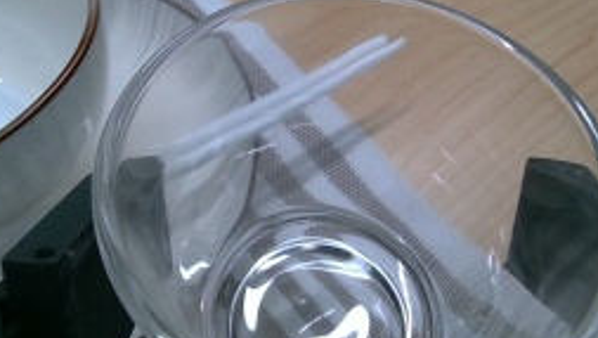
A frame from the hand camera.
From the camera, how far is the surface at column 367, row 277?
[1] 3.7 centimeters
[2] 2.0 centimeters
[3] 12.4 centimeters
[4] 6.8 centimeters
3
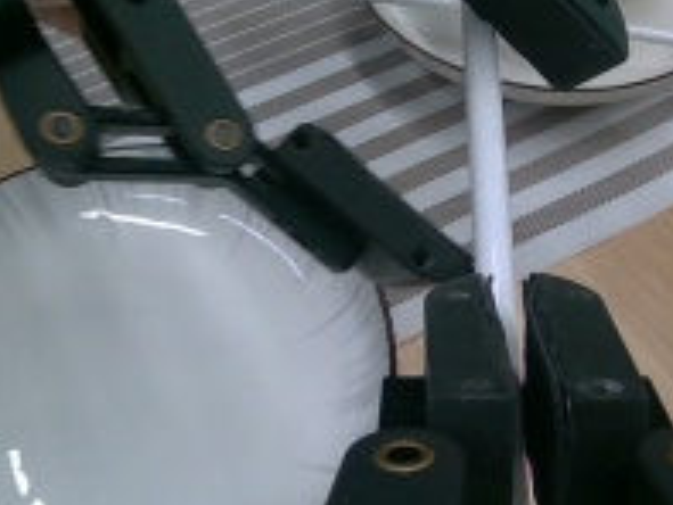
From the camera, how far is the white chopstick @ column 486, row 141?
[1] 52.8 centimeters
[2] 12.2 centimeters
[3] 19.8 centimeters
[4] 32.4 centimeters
2
